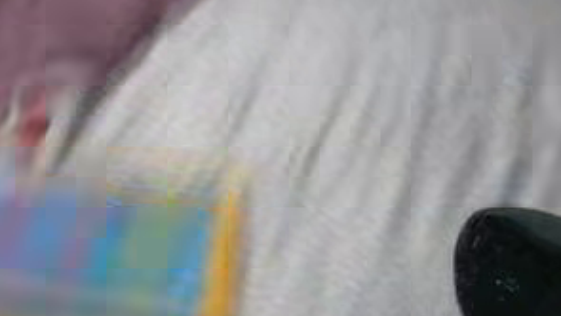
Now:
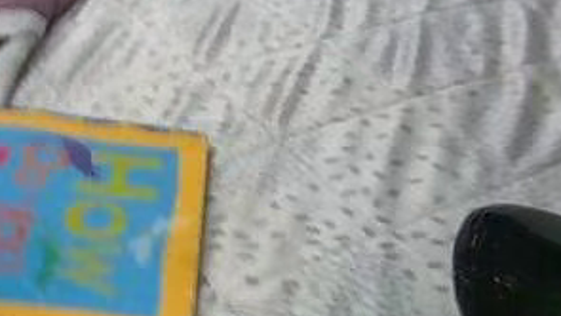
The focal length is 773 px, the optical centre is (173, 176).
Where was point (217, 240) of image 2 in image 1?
[244, 283]
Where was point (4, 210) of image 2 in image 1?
[59, 254]
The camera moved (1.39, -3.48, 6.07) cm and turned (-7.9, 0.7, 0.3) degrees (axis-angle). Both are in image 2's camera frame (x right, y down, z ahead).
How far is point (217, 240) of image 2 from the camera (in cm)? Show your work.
Same point in image 1: (244, 283)
Lens distortion: small
With the camera's turn undone = (244, 283) rotated by (7.9, -0.7, -0.3) degrees = (234, 175)
Disparity in y = 175 - 240 = -65 px
Pixels from centre = 175 - 176 = -1 px
Depth = (focal length · move down - pixels from centre · move ahead) / disparity = (773 · (-3.48) - (-1) · 6.07) / (-65) = (-2690.04 - (-6.07)) / (-65) = -2683.97 / (-65) = 41.3 cm
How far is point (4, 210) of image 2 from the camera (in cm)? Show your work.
Same point in image 1: (59, 254)
Lens distortion: small
With the camera's turn undone = (59, 254) rotated by (7.9, -0.7, -0.3) degrees = (50, 148)
Disparity in y = 148 - 210 = -62 px
Pixels from centre = 148 - 176 = -28 px
Depth = (focal length · move down - pixels from centre · move ahead) / disparity = (773 · (-3.48) - (-28) · 6.07) / (-62) = (-2690.04 - (-169.96)) / (-62) = -2520.08 / (-62) = 40.6 cm
